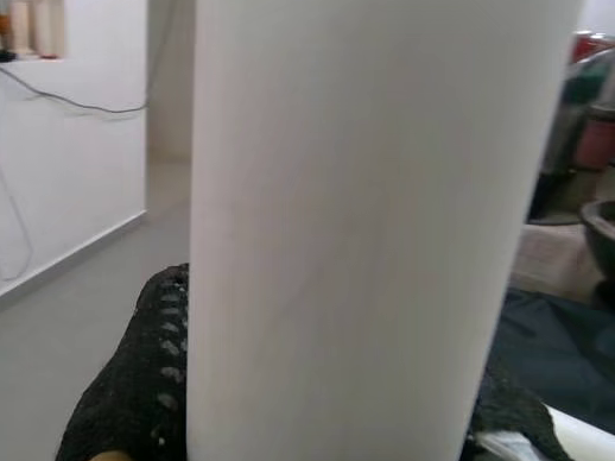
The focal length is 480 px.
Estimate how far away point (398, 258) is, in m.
0.057
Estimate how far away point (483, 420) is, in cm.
6.5
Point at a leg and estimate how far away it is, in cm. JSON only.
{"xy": [367, 253], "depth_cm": 5.7}
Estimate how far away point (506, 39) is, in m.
0.049
